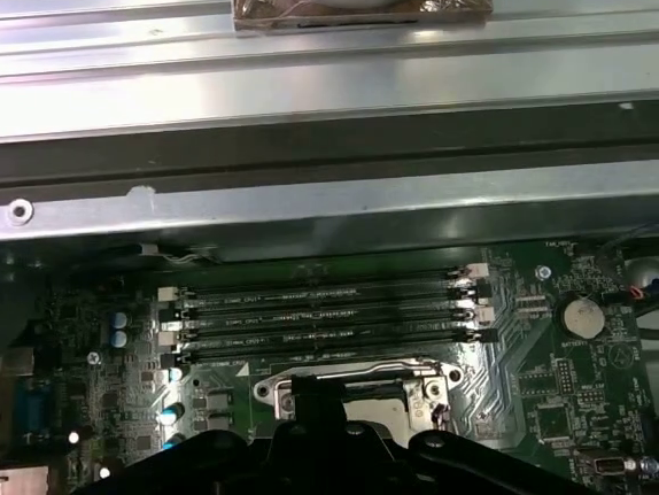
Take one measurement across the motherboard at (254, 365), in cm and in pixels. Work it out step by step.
Physical size ≈ 29.6 cm
Edge pixels: (37, 365), (643, 367)
Size in pixels = √((643 - 37)² + (367 - 365)²) = 606 px
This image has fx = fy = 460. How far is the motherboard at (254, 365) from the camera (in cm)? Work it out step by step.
Depth = focal length · physical size / size in pixels = 460 · 29.6 / 606 = 22.5 cm
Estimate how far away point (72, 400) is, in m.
0.223
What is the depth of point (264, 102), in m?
0.271
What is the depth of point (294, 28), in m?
0.282
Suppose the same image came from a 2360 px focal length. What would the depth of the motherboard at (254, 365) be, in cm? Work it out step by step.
Depth = focal length · physical size / size in pixels = 2360 · 29.6 / 606 = 115.3 cm
